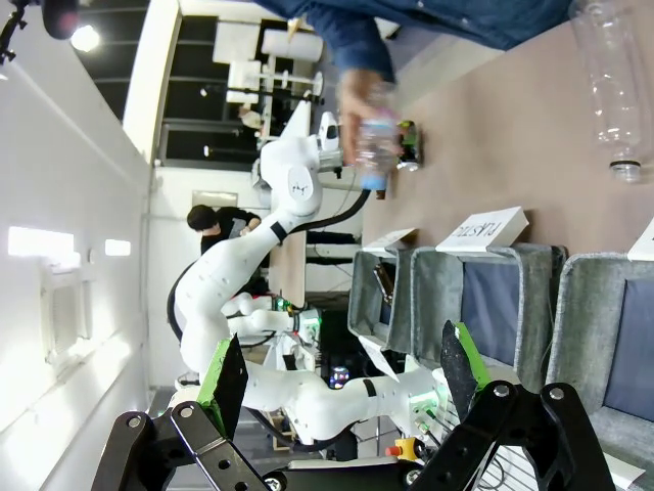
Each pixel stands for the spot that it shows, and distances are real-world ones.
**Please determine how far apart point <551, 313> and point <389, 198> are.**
Approx. 61.7 cm.

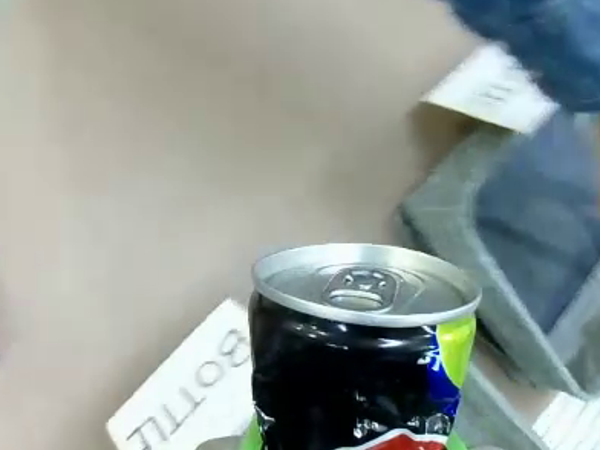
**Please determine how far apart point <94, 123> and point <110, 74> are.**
Approx. 4.3 cm.

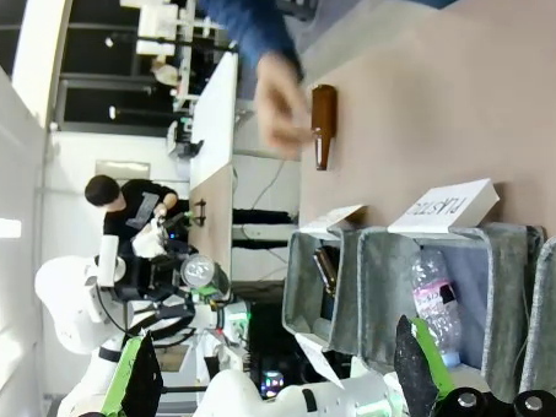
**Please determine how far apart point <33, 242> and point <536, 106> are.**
Approx. 546.8 cm.

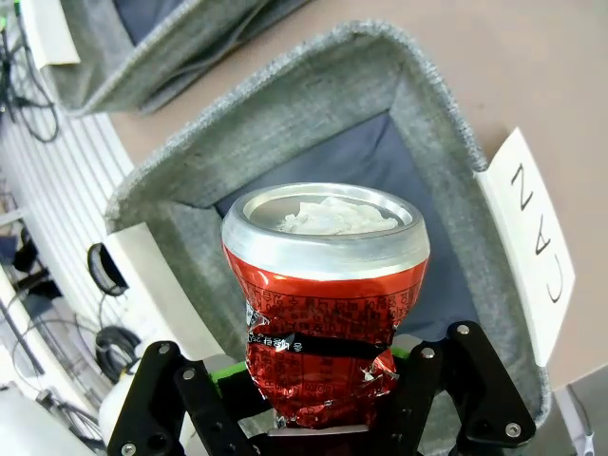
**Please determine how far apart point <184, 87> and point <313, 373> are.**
Approx. 25.3 cm.

